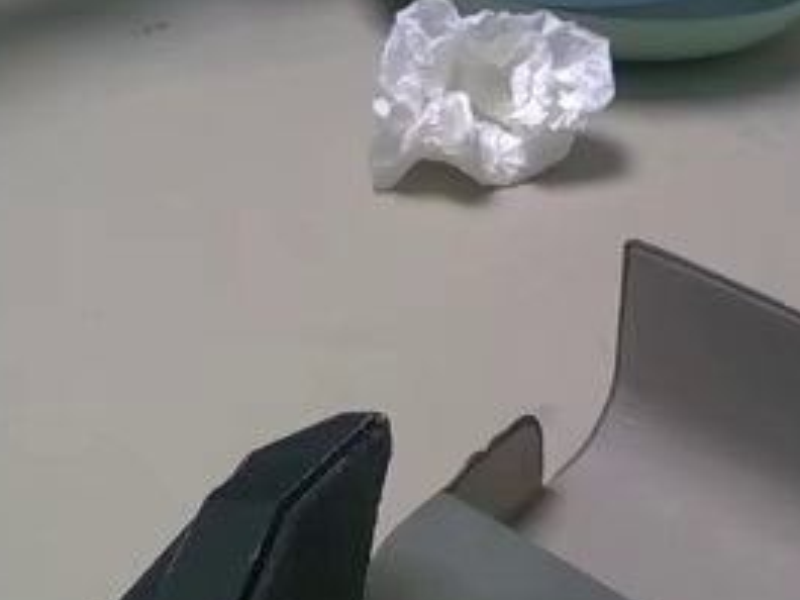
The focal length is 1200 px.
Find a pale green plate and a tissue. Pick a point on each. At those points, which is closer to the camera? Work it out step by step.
Pale green plate: pixel (722, 19), depth: about 43.5 cm
Tissue: pixel (486, 95), depth: about 37.1 cm
Depths: 37.1 < 43.5
Closer: tissue
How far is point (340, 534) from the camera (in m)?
0.109
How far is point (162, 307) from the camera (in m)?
0.299
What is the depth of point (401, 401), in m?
0.283
